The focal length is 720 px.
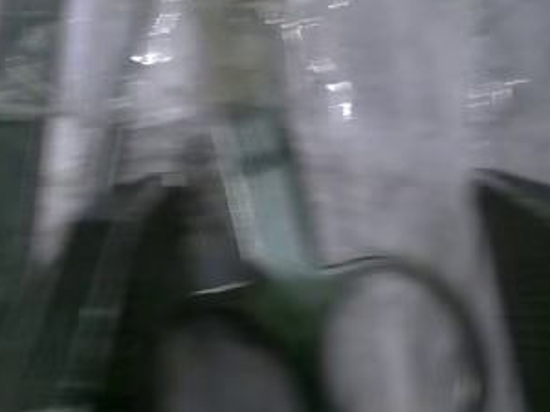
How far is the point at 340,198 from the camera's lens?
106 millimetres

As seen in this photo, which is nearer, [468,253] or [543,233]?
[543,233]

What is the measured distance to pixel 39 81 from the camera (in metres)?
0.11

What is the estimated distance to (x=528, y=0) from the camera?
0.11 m

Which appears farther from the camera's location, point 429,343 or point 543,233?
point 429,343

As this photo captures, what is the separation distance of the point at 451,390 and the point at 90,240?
0.173ft

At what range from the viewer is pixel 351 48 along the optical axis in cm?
11.3

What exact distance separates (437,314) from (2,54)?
75mm

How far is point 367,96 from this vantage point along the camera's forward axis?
0.363ft

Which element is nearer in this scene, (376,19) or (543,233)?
(543,233)

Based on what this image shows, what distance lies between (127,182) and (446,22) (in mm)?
56

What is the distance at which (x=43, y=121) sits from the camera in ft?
0.34

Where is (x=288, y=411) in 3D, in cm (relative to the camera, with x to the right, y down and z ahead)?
(0.2, 2.7, 9.6)

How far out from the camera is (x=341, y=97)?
0.363 feet

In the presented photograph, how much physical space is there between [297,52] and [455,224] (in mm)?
36

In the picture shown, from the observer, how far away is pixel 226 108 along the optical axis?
109 mm

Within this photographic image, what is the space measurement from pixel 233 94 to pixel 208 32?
12 mm

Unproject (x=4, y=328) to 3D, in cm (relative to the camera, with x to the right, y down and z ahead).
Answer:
(-2.6, 1.2, 6.8)

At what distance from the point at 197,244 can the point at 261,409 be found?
0.078 feet

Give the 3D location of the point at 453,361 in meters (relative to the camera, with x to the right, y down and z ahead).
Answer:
(0.024, 0.021, 0.100)

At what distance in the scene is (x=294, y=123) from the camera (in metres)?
0.11
